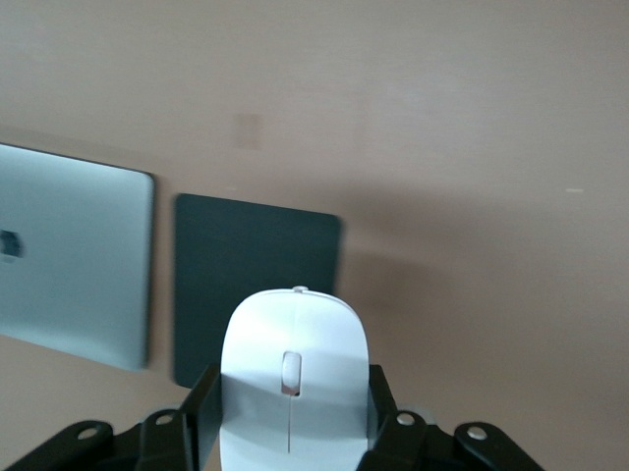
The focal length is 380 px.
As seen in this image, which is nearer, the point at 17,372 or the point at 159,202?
the point at 159,202

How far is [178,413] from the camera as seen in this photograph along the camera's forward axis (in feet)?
0.383

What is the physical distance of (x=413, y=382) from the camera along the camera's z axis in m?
0.352

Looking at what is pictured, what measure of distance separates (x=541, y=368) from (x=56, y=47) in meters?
0.516

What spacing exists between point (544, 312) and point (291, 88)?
0.280 m

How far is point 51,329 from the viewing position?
16.04 inches

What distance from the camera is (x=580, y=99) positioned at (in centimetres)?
27.4

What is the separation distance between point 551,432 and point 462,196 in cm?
22.9

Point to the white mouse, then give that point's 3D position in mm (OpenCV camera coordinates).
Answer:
(291,369), at (-10, 50, 147)

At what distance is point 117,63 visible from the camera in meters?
0.335

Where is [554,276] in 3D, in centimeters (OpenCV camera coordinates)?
(19.2, 3.0, 30.6)

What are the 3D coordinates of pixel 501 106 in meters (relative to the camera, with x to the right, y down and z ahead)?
(0.139, -0.101, 0.285)

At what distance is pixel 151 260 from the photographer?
37.4 centimetres

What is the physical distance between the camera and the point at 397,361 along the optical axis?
35.0 cm

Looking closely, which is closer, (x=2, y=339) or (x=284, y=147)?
(x=284, y=147)

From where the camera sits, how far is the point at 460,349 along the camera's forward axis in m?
0.336

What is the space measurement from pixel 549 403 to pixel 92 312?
0.446 m

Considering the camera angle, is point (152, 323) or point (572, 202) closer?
point (572, 202)
